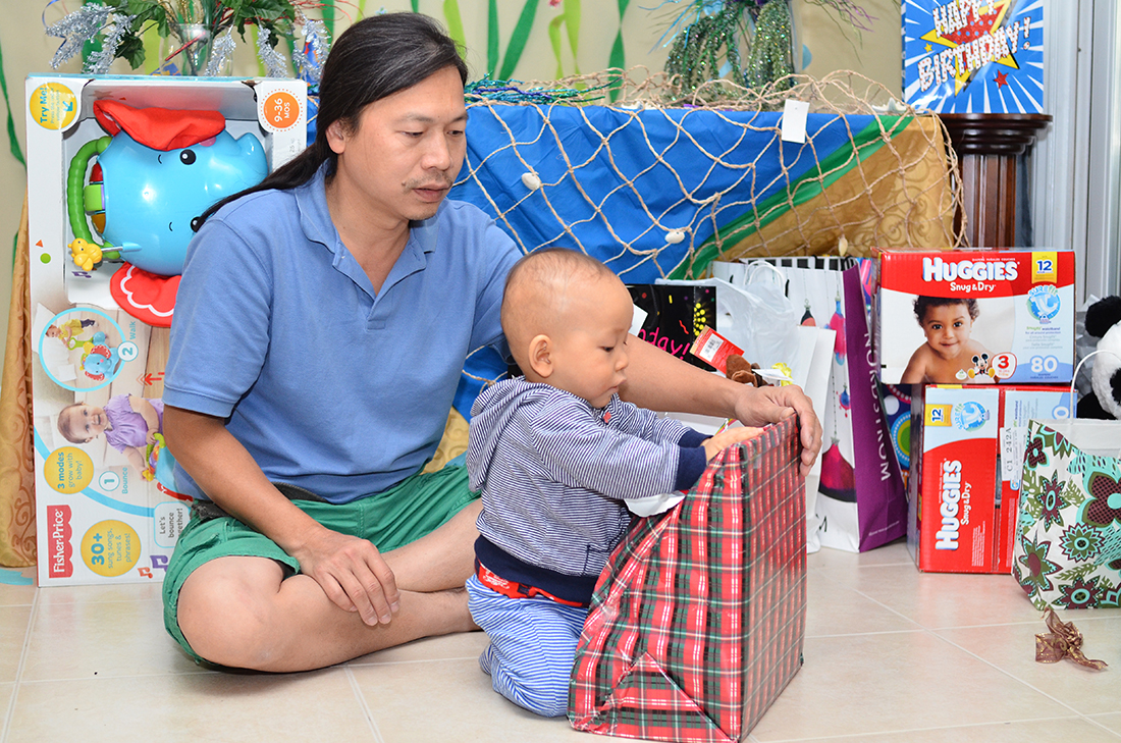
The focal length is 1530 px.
need distance the man at (352, 376) to the fisher-price toy box at (123, 290)
[A] 0.43m
[B] 0.92m
-> [A]
From the blue elephant toy at (154, 182), how far is the smaller huggies diaper box at (976, 317)?
[A] 1.19m
[B] 4.58m
[C] 2.33m
[D] 0.61m
-> [A]
What depth would a depth sensor at the camera report for the man at (352, 376)?
[A] 3.27m
[B] 1.93m
-> [B]
